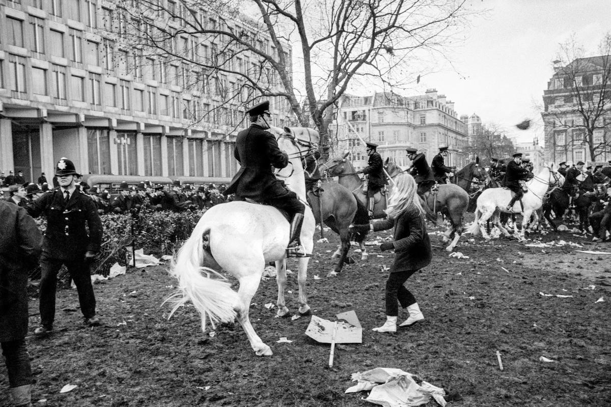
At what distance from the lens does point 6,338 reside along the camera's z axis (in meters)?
4.12

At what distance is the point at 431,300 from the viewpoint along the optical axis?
303 inches

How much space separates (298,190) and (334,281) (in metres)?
3.24

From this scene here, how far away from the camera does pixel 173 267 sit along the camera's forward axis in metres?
5.29

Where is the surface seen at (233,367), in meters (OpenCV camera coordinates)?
(-0.76, 1.74, 5.04)

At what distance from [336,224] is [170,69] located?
4166 centimetres

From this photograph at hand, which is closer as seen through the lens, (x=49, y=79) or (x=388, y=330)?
(x=388, y=330)

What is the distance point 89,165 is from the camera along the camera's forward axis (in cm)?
4131

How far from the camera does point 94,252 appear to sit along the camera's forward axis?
6438 mm

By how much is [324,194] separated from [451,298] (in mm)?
3824

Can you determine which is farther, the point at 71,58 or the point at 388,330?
the point at 71,58

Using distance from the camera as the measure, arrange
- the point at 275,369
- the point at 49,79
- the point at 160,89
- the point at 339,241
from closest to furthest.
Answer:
the point at 275,369 → the point at 339,241 → the point at 49,79 → the point at 160,89

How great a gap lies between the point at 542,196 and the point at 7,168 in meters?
33.1

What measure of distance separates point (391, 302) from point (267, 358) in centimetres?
184

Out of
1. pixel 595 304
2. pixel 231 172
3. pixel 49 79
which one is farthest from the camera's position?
pixel 231 172

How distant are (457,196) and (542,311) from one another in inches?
271

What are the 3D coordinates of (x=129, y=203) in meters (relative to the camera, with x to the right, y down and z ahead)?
(-6.50, -0.01, 17.48)

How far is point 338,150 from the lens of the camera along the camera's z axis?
2086 centimetres

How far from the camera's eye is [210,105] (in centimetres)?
4962

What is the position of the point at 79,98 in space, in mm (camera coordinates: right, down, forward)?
(-18786, -8705, 39344)

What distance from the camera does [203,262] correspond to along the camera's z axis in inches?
212

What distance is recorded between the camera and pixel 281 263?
271 inches

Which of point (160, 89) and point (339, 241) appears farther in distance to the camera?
point (160, 89)
